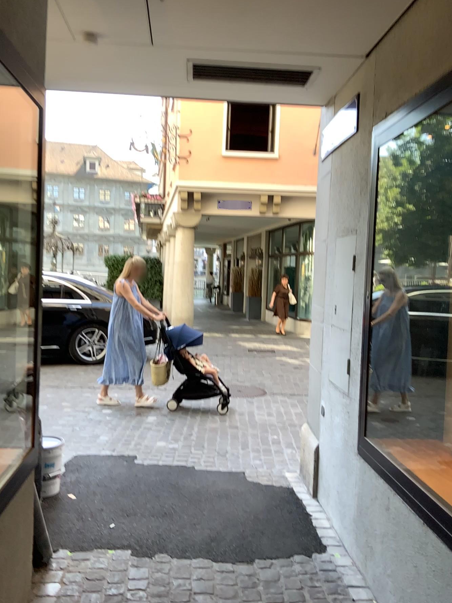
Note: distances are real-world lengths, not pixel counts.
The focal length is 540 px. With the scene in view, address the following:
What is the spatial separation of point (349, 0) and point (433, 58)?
46 cm

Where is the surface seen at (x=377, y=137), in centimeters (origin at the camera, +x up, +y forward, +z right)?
(79, 260, 73)

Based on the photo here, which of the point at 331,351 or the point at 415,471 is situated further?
the point at 331,351

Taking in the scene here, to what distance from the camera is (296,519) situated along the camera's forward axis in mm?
3234

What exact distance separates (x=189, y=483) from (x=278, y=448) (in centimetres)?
121

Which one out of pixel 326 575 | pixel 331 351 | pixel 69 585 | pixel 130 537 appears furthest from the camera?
pixel 331 351

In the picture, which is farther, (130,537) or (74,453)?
(74,453)

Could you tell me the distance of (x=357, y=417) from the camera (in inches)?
112

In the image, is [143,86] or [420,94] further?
[143,86]

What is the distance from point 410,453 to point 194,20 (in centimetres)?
222

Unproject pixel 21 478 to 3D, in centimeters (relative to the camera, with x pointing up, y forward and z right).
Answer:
(-71, 218, -82)

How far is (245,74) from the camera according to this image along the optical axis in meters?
3.16

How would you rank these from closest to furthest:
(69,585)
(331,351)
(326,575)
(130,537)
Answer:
(69,585) < (326,575) < (130,537) < (331,351)

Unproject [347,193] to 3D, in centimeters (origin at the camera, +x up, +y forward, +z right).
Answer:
(62, 312, 70)

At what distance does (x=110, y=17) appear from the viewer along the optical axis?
245 centimetres

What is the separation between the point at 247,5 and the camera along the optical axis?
2296 millimetres

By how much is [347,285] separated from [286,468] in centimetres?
178

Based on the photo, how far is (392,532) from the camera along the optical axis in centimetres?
230

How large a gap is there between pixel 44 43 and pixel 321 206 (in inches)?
74.5

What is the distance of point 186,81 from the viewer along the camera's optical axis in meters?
3.36

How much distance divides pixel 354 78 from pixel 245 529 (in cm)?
262

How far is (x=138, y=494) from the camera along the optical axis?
11.6 feet

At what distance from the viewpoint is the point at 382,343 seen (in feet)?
9.07
